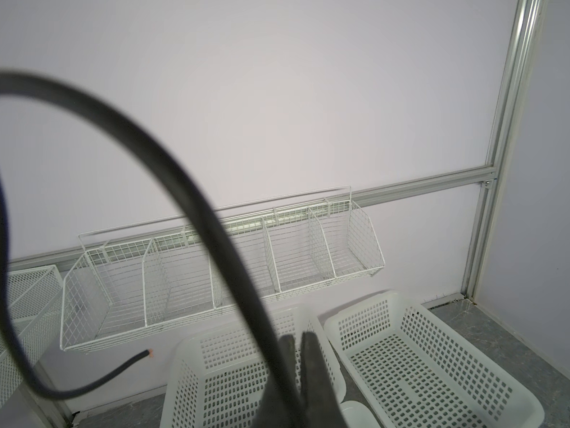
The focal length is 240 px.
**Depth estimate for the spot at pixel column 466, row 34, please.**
About 0.520 meters

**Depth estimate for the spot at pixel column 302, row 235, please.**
About 0.605 meters

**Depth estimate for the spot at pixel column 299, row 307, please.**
About 0.676 meters

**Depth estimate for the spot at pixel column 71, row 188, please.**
About 0.452 meters

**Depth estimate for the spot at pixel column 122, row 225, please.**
About 0.496 meters

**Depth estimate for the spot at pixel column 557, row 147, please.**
About 0.530 meters

